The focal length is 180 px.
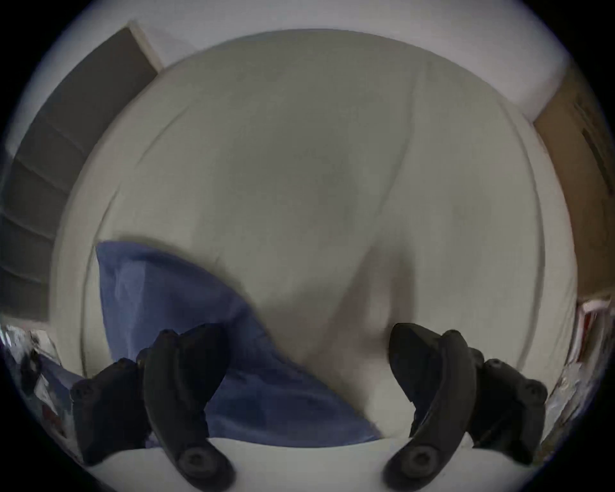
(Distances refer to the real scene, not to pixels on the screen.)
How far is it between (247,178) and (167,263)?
8.5cm

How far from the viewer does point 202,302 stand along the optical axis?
98mm

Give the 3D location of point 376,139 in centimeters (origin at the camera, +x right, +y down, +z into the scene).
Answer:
(5.1, -7.9, 11.3)

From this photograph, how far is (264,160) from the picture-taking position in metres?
0.116

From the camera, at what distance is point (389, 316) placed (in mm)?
89

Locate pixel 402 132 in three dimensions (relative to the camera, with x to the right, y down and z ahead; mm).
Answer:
(76, -91, 114)

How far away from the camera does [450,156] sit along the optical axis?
10.6cm

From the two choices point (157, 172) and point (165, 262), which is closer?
point (165, 262)

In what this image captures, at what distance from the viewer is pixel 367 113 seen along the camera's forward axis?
0.120m

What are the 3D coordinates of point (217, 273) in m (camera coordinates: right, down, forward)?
(-0.055, 0.017, 0.102)

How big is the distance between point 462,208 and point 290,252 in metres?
0.123

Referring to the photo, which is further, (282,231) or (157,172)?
(157,172)

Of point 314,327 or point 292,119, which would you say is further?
point 292,119

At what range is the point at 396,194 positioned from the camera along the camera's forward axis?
0.335 ft

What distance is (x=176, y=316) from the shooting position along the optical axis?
0.096 metres

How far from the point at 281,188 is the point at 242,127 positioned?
7.7 centimetres

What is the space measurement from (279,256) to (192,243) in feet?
0.204

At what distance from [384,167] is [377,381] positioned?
5.27 inches

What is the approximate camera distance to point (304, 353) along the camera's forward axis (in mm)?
90

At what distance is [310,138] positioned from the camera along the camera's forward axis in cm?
11.7

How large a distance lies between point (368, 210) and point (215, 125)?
15.9 centimetres
